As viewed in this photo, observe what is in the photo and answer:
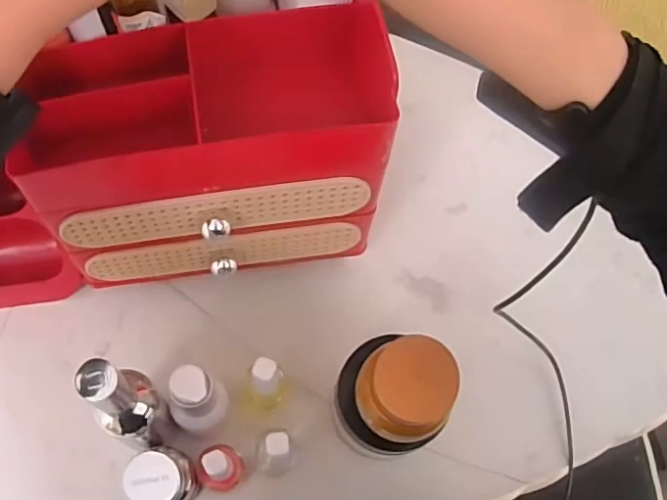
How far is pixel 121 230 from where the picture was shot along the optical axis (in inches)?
14.15

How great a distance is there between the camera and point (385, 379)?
33.0 centimetres

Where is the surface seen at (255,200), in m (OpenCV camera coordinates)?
(-0.047, -0.030, 0.365)

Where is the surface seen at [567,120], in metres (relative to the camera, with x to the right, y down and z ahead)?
(0.095, -0.052, 0.224)

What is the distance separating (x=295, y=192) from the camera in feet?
1.205

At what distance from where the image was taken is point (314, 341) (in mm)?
447

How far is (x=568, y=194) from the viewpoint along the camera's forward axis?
246 mm

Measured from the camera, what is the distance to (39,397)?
41.5 cm

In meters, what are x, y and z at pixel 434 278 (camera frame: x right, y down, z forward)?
(0.083, 0.022, 0.486)

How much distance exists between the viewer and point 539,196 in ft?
0.837

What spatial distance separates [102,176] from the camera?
12.93 inches

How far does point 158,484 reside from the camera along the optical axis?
1.070 feet
